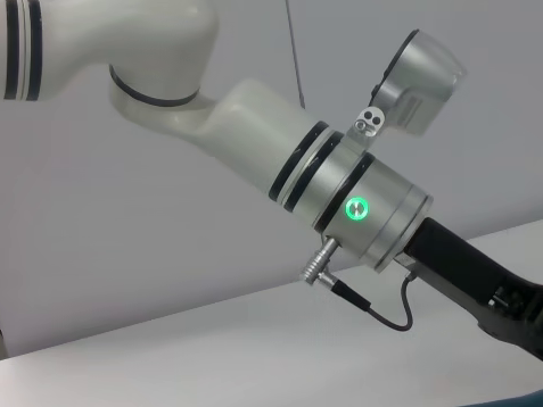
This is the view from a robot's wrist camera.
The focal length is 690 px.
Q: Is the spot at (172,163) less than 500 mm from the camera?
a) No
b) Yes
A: a
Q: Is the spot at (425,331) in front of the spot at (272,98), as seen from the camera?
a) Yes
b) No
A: b
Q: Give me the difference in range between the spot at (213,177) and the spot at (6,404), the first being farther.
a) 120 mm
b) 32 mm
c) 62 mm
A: a
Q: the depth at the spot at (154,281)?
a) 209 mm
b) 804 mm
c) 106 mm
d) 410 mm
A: b
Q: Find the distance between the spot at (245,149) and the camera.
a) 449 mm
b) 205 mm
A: a
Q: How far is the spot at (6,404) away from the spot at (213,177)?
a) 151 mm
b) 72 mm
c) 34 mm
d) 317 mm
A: d
